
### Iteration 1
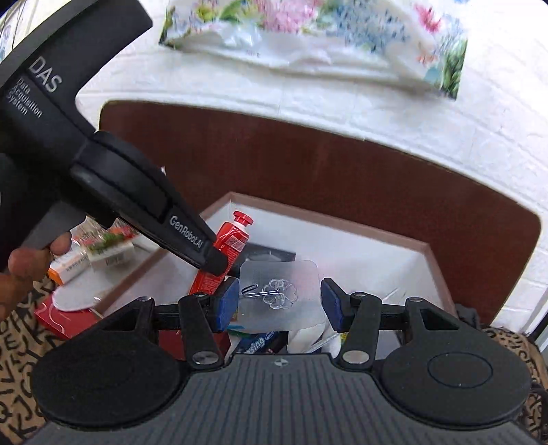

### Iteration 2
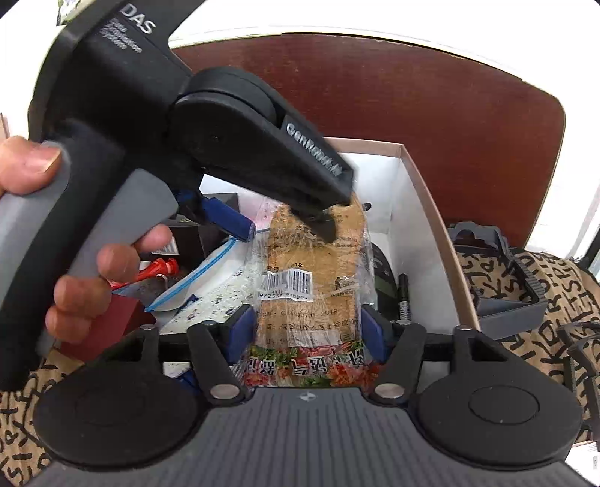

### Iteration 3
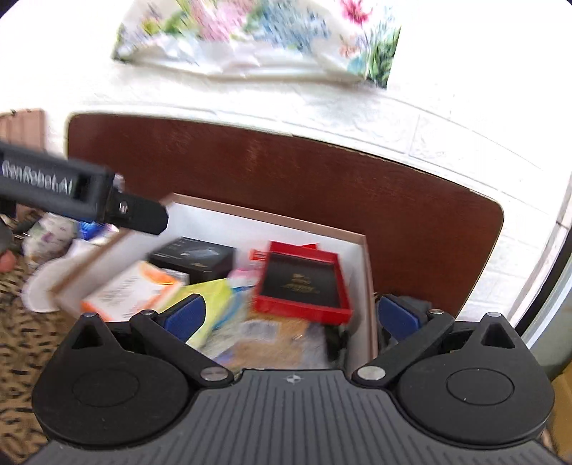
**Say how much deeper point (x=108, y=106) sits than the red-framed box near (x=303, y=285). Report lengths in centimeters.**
6.5 cm

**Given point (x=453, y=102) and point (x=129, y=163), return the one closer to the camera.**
Point (x=453, y=102)

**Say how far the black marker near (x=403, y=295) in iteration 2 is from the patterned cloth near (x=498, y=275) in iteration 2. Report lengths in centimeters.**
16.3 cm

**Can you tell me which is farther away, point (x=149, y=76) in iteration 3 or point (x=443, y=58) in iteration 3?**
Point (x=149, y=76) in iteration 3

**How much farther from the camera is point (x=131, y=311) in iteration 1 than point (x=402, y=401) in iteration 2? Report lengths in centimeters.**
2.3 cm

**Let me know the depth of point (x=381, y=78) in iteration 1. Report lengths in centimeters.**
28.2 cm

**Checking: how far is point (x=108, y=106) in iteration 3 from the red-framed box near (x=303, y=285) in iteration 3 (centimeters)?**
48.0 cm

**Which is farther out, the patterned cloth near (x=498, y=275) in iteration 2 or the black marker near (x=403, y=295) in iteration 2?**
The patterned cloth

